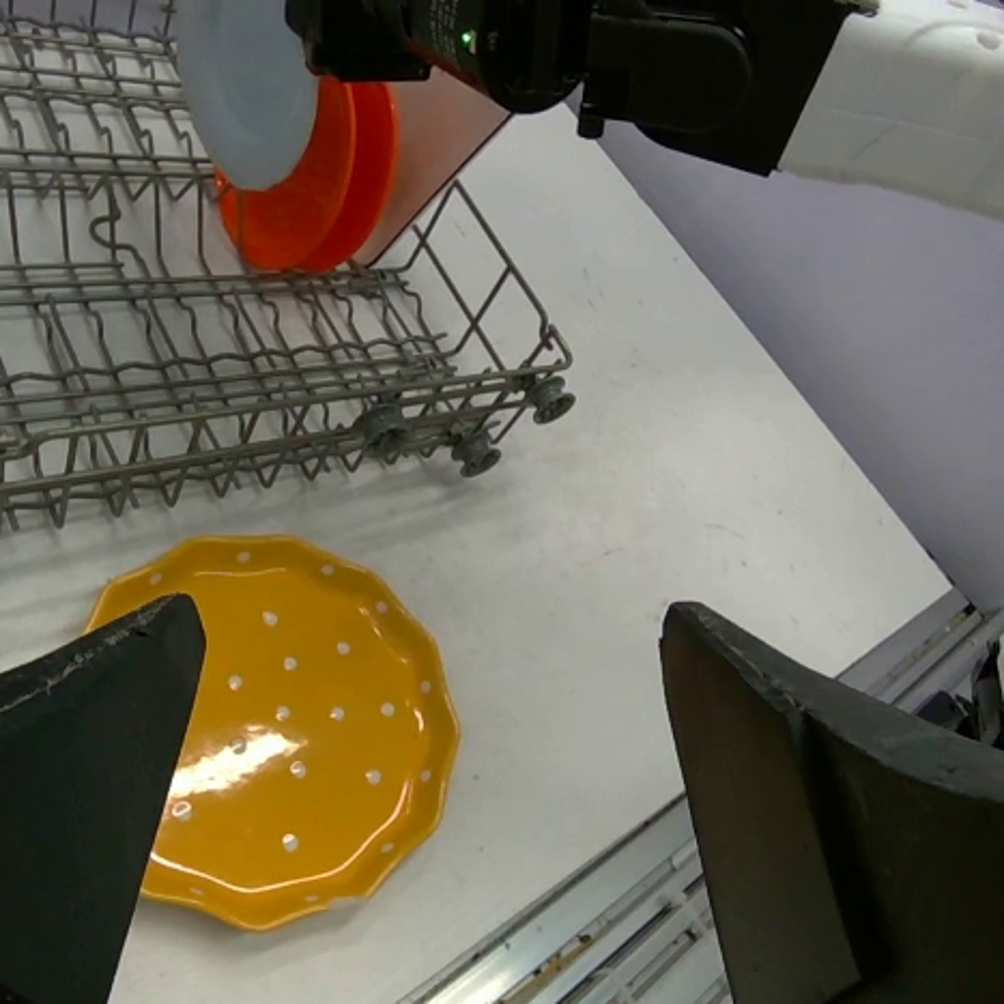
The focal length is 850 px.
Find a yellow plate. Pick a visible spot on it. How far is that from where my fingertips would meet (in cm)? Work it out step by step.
Where the fingertips would meet: pixel (426, 619), depth ≈ 14.9 cm
Yellow plate: pixel (323, 732), depth ≈ 42.8 cm
Forward = object depth - fingertip depth = 42.8 - 14.9 = 27.9 cm
Right of the fingertips ≈ -6.2 cm
Down from the fingertips ≈ 8.9 cm
Distance = √(forward² + right² + down²) = √(27.9² + (-6.2)² + 8.9²) = 29.9 cm
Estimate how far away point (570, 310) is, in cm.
72.8
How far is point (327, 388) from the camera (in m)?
0.560
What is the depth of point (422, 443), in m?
0.542
